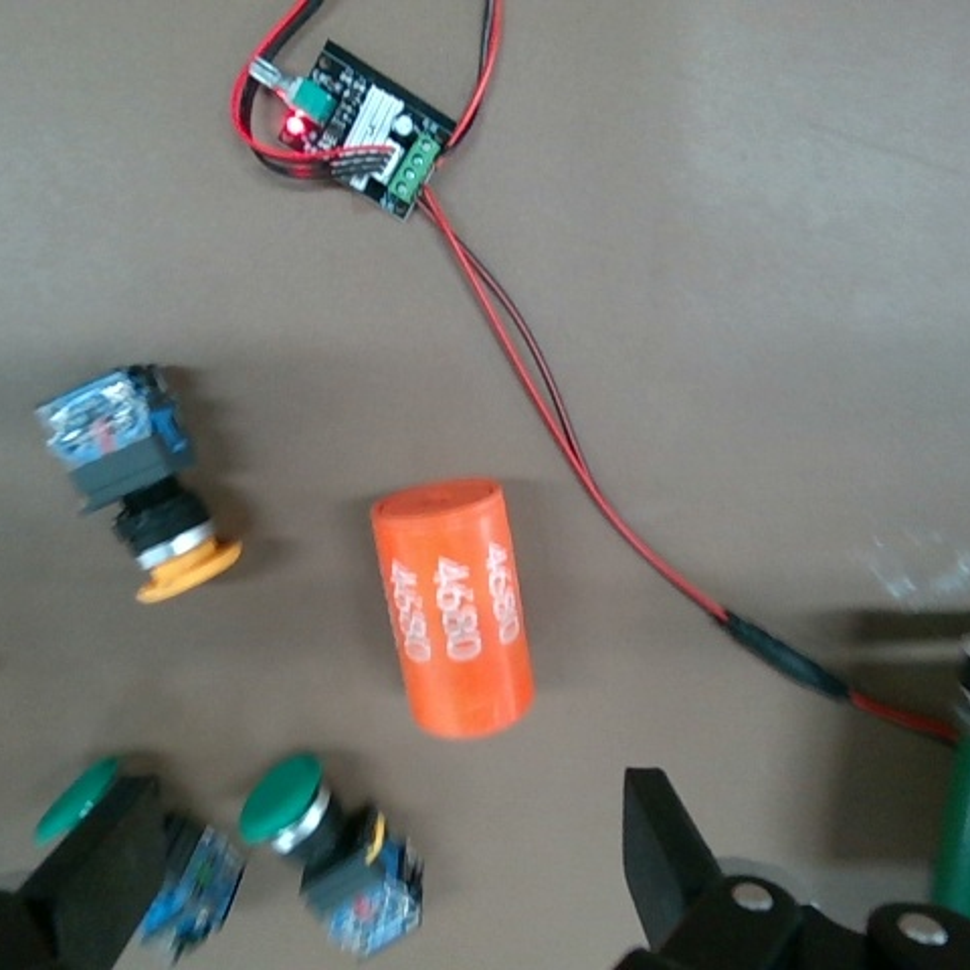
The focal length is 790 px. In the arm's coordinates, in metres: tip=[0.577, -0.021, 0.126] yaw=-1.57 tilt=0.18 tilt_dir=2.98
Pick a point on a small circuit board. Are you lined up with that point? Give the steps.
Small circuit board: at (370, 110)
Spot straight below the gripper: (423, 605)
Gap right in the image ≈ -0.015 m
Gap up in the image ≈ 0.158 m
Image right, in the arm's axes = (cos(yaw), sin(yaw)) = (cos(-1.57), sin(-1.57)) = (0.001, -1.000)
Image up, in the arm's axes = (-sin(yaw), cos(yaw)) = (1.000, 0.001)
Move = gap right × image right + gap up × image up = -0.015 × (0.001, -1.000) + 0.158 × (1.000, 0.001) = (0.158, 0.015) m
New position = tip + move = (0.577, -0.021) + (0.158, 0.015) = (0.735, -0.006) m
Length of the move = √(0.158² + 0.015²) = 0.159 m
Lined up (within 0.02 m)? 0.159 ≥ 0.02, so no
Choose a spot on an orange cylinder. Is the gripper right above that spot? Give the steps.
Orange cylinder: at (443, 534)
Spot straight below the gripper: (423, 605)
Gap right in the image ≈ 0.007 m
Gap up in the image ≈ 0.025 m
Image right, in the arm's axes = (cos(yaw), sin(yaw)) = (cos(-1.57), sin(-1.57)) = (0.001, -1.000)
Image up, in the arm's axes = (-sin(yaw), cos(yaw)) = (1.000, 0.001)
Move = gap right × image right + gap up × image up = 0.007 × (0.001, -1.000) + 0.025 × (1.000, 0.001) = (0.025, -0.007) m
New position = tip + move = (0.577, -0.021) + (0.025, -0.007) = (0.602, -0.028) m
Length of the move = √(0.025² + (-0.007)²) = 0.026 m
Lined up (within 0.02 m)? 0.026 ≥ 0.02, so no
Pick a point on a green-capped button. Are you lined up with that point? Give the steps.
Green-capped button: at (285, 793)
Spot straight below the gripper: (423, 605)
Gap right in the image ≈ -0.057 m
Gap up in the image ≈ -0.087 m
Image right, in the arm's axes = (cos(yaw), sin(yaw)) = (cos(-1.57), sin(-1.57)) = (0.001, -1.000)
Image up, in the arm's axes = (-sin(yaw), cos(yaw)) = (1.000, 0.001)
Move = gap right × image right + gap up × image up = -0.057 × (0.001, -1.000) + (-0.087) × (1.000, 0.001) = (-0.087, 0.057) m
New position = tip + move = (0.577, -0.021) + (-0.087, 0.057) = (0.490, 0.036) m
Length of the move = √((-0.087)² + 0.057²) = 0.104 m
Lined up (within 0.02 m)? 0.104 ≥ 0.02, so no
